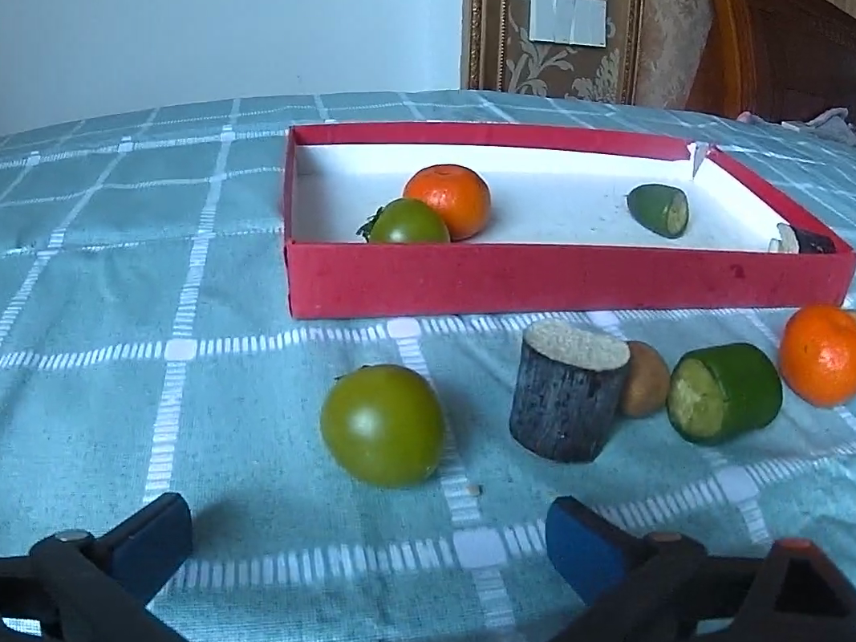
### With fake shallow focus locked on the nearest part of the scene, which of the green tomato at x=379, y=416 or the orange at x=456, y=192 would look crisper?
The green tomato.

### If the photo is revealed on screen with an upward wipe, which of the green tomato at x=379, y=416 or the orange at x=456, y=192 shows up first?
The green tomato.

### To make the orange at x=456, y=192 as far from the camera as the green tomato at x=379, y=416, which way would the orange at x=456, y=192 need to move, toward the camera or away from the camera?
Toward the camera.

